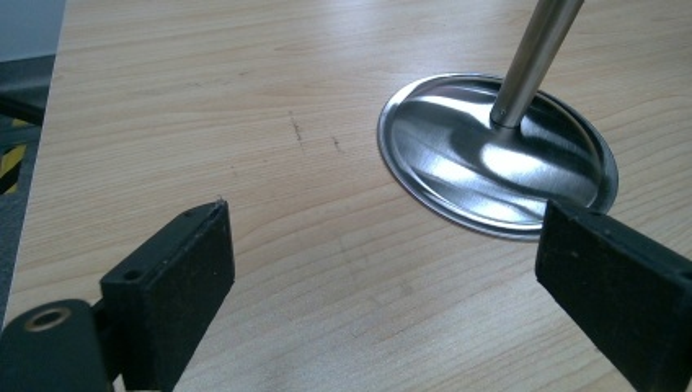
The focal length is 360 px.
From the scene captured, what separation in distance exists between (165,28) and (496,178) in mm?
291

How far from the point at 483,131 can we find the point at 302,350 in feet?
0.542

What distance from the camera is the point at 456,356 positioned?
14.6 cm

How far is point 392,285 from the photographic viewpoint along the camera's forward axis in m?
0.165

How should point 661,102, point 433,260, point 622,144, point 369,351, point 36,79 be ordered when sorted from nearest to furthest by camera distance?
point 369,351, point 433,260, point 622,144, point 661,102, point 36,79

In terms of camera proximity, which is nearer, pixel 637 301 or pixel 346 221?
pixel 637 301

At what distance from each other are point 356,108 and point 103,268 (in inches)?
6.78

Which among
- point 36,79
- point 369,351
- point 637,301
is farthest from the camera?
point 36,79

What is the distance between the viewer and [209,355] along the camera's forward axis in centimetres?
14.4

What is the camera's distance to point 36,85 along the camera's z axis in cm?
116.4

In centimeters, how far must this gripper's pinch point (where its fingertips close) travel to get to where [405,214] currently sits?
8.0

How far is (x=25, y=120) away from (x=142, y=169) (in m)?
1.141

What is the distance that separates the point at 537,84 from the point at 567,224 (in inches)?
5.32

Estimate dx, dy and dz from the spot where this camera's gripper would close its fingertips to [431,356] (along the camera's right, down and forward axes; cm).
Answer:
(2.6, 5.9, 3.3)

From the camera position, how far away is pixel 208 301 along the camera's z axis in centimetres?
8.2

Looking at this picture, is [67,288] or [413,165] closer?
[67,288]

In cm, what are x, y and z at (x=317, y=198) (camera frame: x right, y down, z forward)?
(-1.6, 0.1, 19.5)

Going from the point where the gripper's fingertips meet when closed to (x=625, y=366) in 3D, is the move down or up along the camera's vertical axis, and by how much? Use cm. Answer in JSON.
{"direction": "down", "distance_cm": 2.5}

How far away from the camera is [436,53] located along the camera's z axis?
29.1 centimetres

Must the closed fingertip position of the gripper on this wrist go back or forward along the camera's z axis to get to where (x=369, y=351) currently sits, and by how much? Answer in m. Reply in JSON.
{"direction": "forward", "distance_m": 0.033}

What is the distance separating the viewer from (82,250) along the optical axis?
171mm

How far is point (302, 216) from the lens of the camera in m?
0.187

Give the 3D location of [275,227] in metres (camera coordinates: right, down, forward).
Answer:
(-0.037, 0.016, 0.183)

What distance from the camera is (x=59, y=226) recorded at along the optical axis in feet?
0.586

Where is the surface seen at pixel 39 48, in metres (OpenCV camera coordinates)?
(-0.979, -0.472, 1.122)

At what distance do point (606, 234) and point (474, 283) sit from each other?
0.100 meters

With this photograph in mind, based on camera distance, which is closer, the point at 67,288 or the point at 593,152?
the point at 67,288
